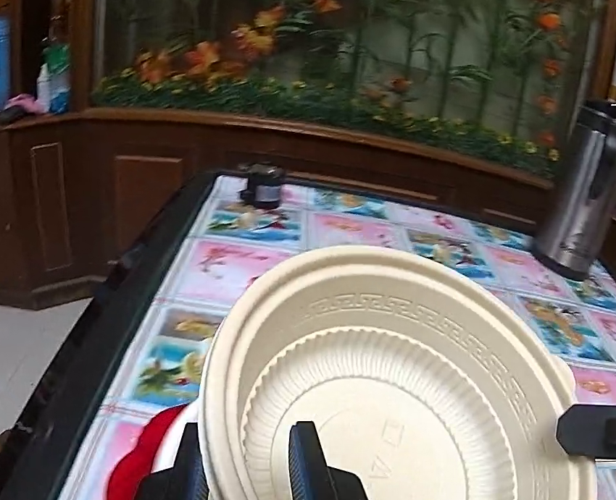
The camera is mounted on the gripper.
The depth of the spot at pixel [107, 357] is 34 centimetres.
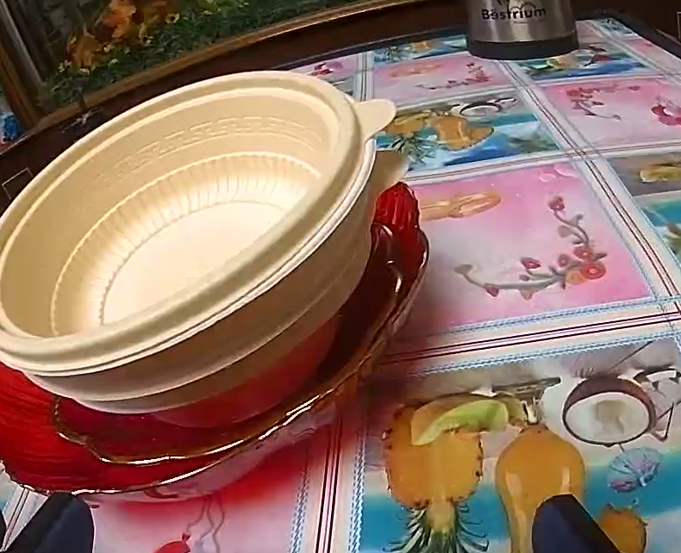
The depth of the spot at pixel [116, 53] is 132 centimetres.
